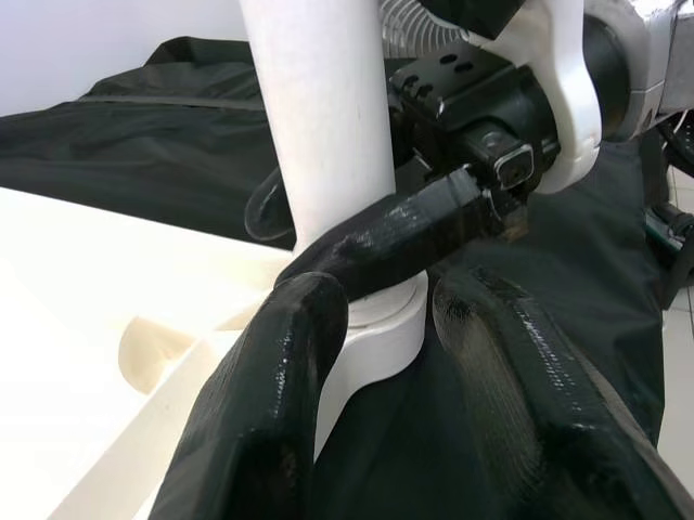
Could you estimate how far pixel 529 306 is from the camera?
7.3cm

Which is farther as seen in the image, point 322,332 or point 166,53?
point 166,53

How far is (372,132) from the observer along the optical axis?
132 mm

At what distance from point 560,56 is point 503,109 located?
0.020 metres

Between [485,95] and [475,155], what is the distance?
1.9 centimetres

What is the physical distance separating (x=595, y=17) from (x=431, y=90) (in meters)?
0.052

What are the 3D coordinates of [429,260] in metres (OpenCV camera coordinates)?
(0.021, 0.000, 0.127)

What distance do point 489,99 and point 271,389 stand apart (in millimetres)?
106

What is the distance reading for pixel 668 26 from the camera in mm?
132

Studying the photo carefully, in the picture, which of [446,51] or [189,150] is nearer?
[446,51]

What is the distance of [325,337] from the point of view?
0.285 ft

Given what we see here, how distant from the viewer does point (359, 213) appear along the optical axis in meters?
0.129

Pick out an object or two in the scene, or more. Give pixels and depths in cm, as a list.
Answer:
- socket [373, 326]: 16.5 cm

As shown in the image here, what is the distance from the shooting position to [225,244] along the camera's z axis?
0.194m

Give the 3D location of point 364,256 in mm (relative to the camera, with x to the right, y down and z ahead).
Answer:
(3, -1, 121)

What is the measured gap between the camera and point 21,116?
1.457 ft

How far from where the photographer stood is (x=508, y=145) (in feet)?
0.405
